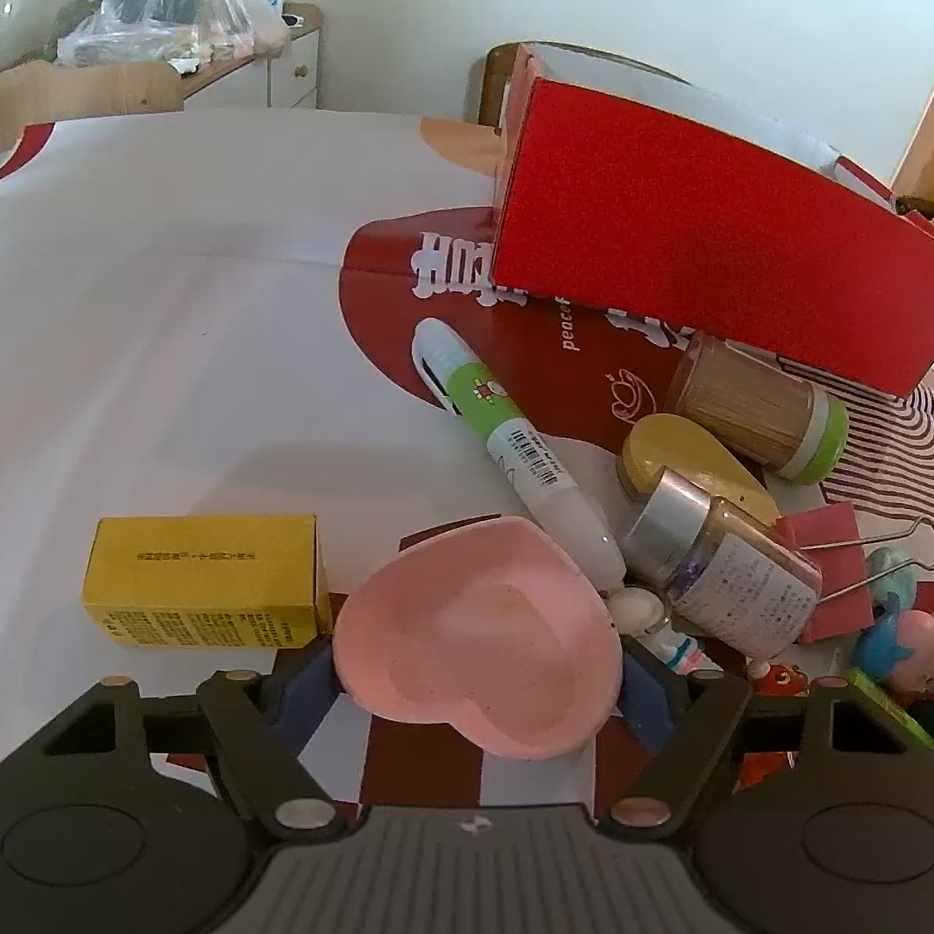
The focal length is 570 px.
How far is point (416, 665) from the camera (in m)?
0.13
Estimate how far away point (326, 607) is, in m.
0.16
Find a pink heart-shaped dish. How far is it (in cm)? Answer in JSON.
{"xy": [481, 632], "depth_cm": 13.8}
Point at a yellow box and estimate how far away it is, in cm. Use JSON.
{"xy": [164, 580], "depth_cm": 13.8}
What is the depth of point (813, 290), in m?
0.24
